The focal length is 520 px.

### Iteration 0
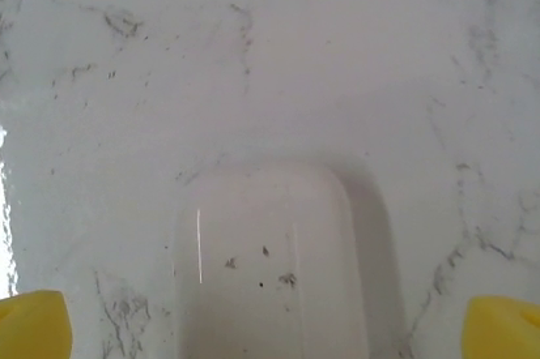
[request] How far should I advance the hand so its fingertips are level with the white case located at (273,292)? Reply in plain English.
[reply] The gripper's remaining advance to be level with the white case located at (273,292) is 3.2 centimeters.

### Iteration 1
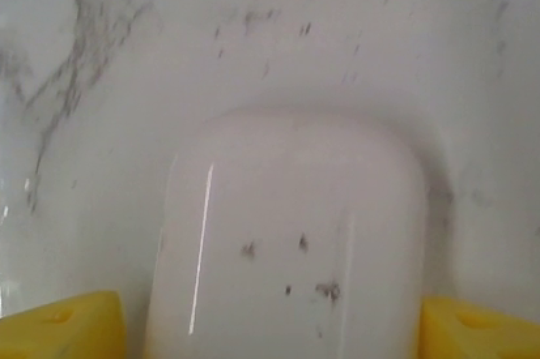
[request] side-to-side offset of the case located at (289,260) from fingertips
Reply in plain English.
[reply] The TCP must translate sideways to align with the case located at (289,260), by 0.4 centimeters to the right.
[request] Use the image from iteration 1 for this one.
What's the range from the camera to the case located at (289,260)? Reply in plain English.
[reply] In camera coordinates, the case located at (289,260) has a depth of 8.7 centimeters.
